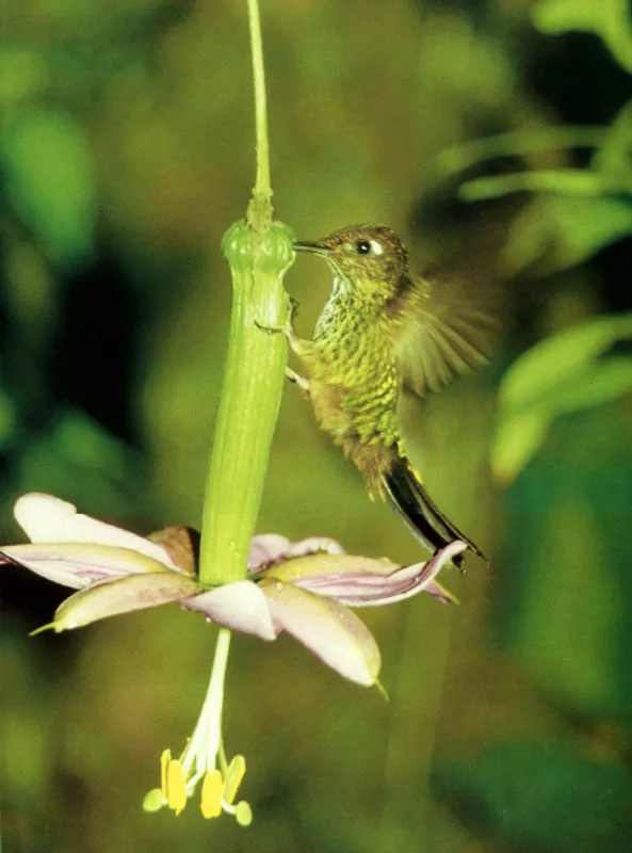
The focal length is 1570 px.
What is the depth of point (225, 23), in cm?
64.2
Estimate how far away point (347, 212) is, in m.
0.652
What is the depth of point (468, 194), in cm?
63.1
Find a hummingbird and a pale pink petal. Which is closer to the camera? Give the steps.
Hummingbird: pixel (385, 363), depth: about 49.5 cm
Pale pink petal: pixel (368, 578), depth: about 41.4 cm
Depths: 41.4 < 49.5
Closer: pale pink petal
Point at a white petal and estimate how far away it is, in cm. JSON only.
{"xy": [75, 526], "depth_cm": 42.8}
